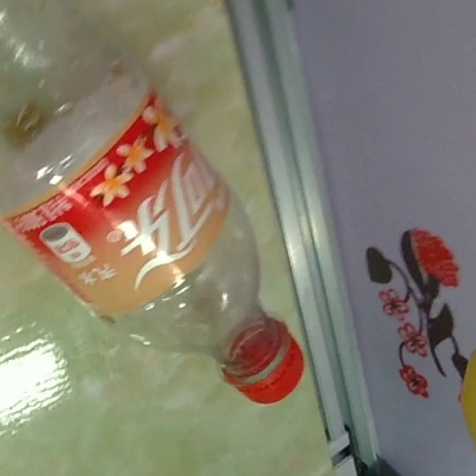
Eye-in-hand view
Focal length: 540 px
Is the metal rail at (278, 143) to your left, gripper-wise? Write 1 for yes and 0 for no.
0
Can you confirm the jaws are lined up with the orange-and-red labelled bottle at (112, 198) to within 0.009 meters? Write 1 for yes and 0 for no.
0
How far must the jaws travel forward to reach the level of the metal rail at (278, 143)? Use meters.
Only counting the approach direction, the metal rail at (278, 143) is forward of the fingertip plane by 0.181 meters.
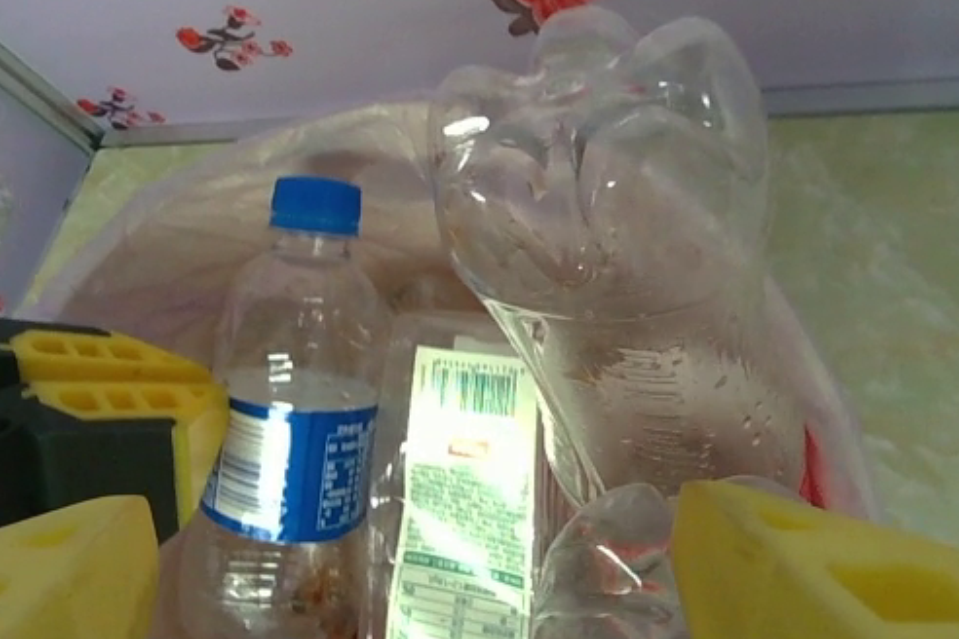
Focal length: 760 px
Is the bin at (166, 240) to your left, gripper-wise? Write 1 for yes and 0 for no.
1
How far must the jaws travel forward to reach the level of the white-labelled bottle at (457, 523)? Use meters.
Only counting the approach direction, the white-labelled bottle at (457, 523) is forward of the fingertip plane by 0.094 meters.
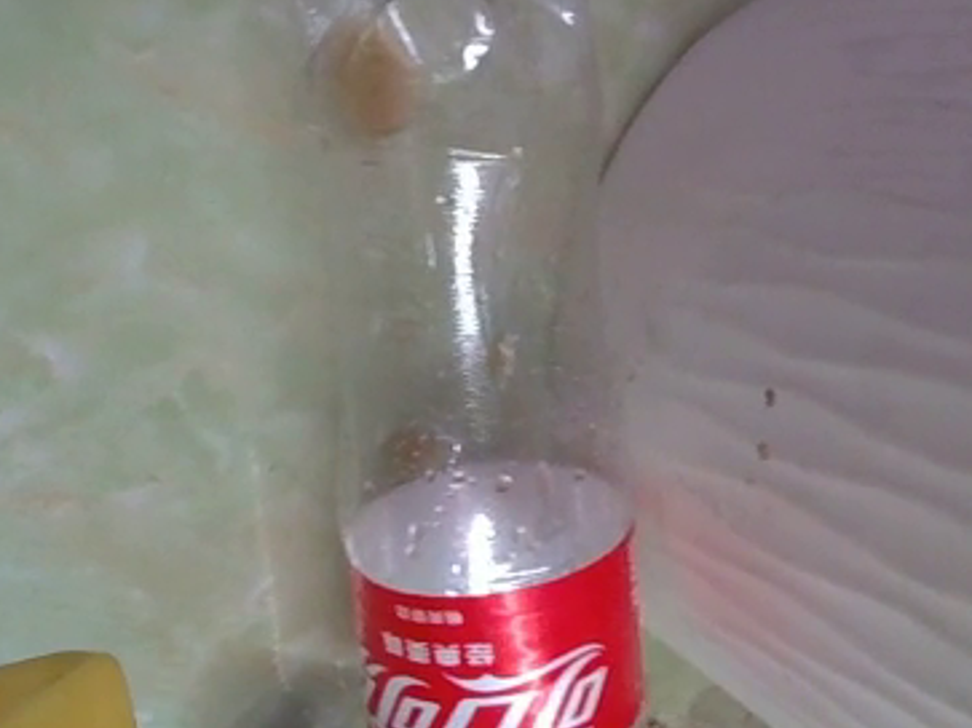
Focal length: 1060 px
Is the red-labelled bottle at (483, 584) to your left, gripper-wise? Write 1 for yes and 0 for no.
1
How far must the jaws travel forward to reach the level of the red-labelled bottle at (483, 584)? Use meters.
Only counting the approach direction, the red-labelled bottle at (483, 584) is forward of the fingertip plane by 0.083 meters.
